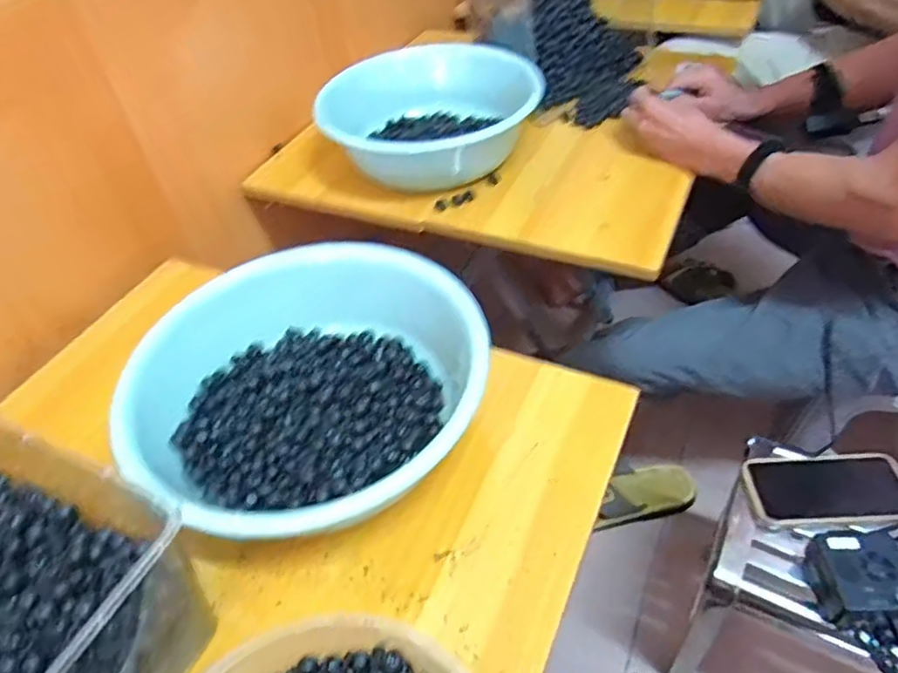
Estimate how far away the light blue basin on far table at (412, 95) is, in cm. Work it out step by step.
Edges: (312, 105), (538, 105)
True size ≈ 30.9 cm
Size in the image = 538 - 312 = 226 px
Focal length ≈ 630 px
Depth = focal length * true size / size in the image = 630 * 30.9 / 226 = 86.1 cm
